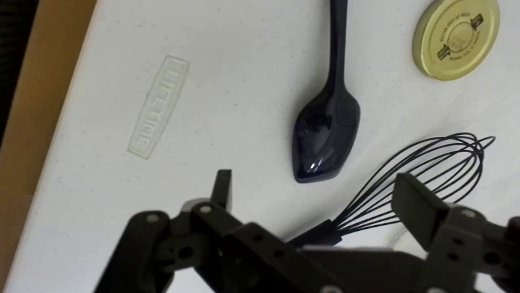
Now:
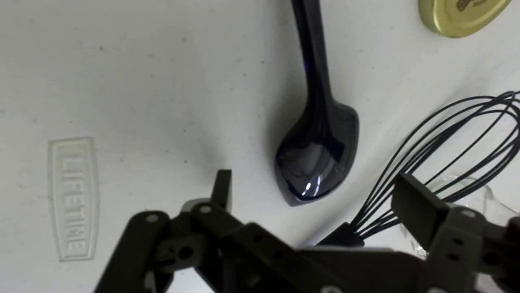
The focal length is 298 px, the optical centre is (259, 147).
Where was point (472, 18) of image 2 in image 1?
[448, 67]
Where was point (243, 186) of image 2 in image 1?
[265, 145]
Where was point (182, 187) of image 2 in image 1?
[226, 125]
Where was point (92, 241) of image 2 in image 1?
[154, 142]
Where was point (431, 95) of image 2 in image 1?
[418, 125]
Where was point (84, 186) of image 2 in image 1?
[169, 95]
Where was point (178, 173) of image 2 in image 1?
[227, 113]
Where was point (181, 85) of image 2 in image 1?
[251, 48]
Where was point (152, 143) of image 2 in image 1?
[220, 81]
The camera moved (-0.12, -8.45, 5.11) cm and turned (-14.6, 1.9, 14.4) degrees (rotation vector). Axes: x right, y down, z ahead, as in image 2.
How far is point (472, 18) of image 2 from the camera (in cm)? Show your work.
Same point in image 1: (448, 67)
Lens distortion: small
Without the rotation = (448, 67) rotated by (14.6, -1.9, -14.4) degrees = (420, -70)
Disparity in y = -70 - 18 = -88 px
Pixels from centre = -70 - 147 = -217 px
Depth = (focal length * move down - pixels from centre * move ahead) / disparity = (298 * (-8.45) - (-217) * 5.11) / (-88) = (-2518.1 - (-1108.87)) / (-88) = -1409.23 / (-88) = 16.0 cm
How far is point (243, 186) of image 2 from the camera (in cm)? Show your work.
Same point in image 1: (265, 145)
Lens distortion: small
Without the rotation = (265, 145) rotated by (14.6, -1.9, -14.4) degrees = (245, 68)
Disparity in y = 68 - 186 = -118 px
Pixels from centre = 68 - 147 = -79 px
Depth = (focal length * move down - pixels from centre * move ahead) / disparity = (298 * (-8.45) - (-79) * 5.11) / (-118) = (-2518.1 - (-403.69)) / (-118) = -2114.41 / (-118) = 17.9 cm
